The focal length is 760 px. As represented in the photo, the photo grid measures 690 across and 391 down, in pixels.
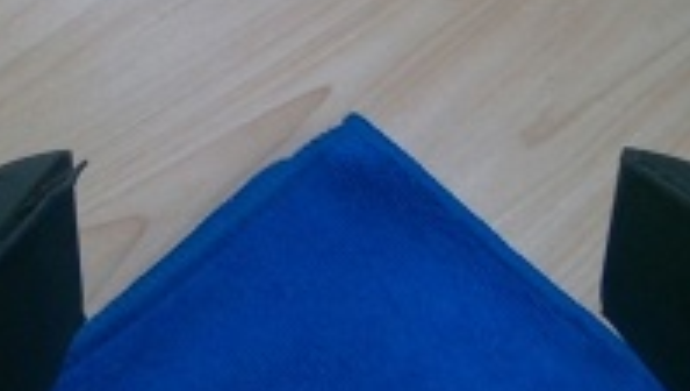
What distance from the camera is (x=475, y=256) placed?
212mm

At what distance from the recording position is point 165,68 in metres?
0.228

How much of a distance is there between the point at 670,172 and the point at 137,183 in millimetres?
147

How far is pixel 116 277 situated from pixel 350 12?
0.121 m

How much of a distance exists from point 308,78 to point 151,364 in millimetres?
102

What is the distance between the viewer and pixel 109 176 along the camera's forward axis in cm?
20.5

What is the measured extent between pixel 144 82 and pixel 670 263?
169 mm

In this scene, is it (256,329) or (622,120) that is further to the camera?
(622,120)

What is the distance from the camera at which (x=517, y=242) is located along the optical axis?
0.729ft

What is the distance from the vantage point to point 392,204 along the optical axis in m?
0.215

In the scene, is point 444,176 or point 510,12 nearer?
point 444,176

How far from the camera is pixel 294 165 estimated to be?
21.6 cm

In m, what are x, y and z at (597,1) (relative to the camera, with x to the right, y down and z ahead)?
(0.091, -0.071, 0.282)

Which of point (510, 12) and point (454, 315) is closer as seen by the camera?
point (454, 315)

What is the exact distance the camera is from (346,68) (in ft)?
0.795

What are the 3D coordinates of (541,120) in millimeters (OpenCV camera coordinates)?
(62, -24, 248)

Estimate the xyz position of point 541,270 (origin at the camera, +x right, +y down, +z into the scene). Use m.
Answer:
(0.054, 0.021, 0.219)

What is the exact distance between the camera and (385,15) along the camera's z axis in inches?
10.12

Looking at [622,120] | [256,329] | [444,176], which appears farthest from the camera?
[622,120]

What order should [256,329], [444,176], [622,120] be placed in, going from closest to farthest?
1. [256,329]
2. [444,176]
3. [622,120]

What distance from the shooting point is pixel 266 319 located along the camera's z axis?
0.629 feet
